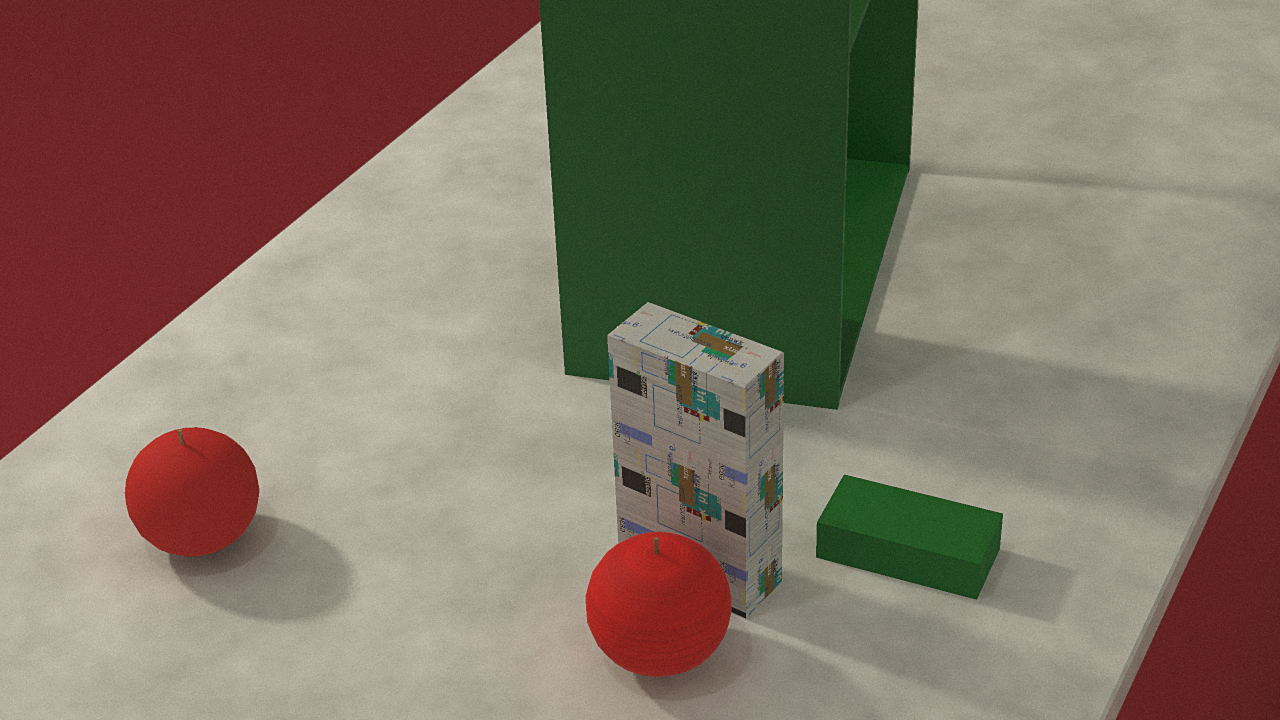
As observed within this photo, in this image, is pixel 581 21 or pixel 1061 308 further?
pixel 1061 308

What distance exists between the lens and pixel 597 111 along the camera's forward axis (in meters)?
1.20

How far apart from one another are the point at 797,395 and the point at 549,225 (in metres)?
0.28

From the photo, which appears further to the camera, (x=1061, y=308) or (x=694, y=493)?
(x=1061, y=308)

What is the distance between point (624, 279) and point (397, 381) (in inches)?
6.81

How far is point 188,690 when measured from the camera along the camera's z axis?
109.6 cm

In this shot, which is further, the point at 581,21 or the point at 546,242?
the point at 546,242

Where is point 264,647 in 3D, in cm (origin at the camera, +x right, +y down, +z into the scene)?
(-21.0, 16.0, 112.1)

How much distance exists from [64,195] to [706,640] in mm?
2033

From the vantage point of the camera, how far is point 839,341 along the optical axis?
1.25m

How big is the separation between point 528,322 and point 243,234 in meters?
1.47

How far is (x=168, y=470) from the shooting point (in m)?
1.15

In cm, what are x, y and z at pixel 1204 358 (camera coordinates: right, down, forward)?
(36.9, -0.1, 131.2)

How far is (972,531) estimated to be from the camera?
1.14m

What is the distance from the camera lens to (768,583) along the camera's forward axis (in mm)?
1136

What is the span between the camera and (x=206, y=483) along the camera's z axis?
1145 mm

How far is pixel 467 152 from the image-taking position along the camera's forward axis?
1565 millimetres
